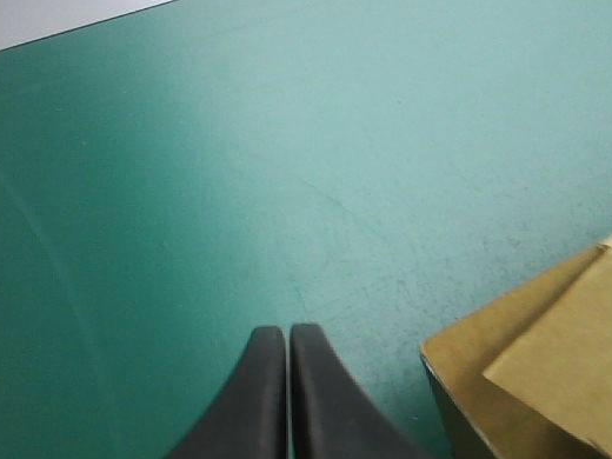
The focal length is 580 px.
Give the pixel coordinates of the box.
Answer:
(558, 372)

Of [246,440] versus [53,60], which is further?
[53,60]

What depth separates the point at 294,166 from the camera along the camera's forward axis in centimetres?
45.5

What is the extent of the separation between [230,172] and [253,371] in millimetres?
368

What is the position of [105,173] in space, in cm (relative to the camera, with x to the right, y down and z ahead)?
(-15.8, -4.4, 45.2)

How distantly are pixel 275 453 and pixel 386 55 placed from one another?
1.491ft

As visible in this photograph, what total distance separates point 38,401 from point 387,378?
23.7cm

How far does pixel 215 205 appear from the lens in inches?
17.46

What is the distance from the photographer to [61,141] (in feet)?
1.52

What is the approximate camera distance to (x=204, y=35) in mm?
498

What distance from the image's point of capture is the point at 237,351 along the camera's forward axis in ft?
1.33

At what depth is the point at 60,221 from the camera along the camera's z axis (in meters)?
0.44

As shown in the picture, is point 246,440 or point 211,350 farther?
point 211,350

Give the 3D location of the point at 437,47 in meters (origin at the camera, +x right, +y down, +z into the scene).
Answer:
(0.110, -0.153, 0.492)

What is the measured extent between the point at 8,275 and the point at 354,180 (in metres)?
0.27

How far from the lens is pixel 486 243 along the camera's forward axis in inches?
17.25

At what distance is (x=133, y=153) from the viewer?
1.506 ft
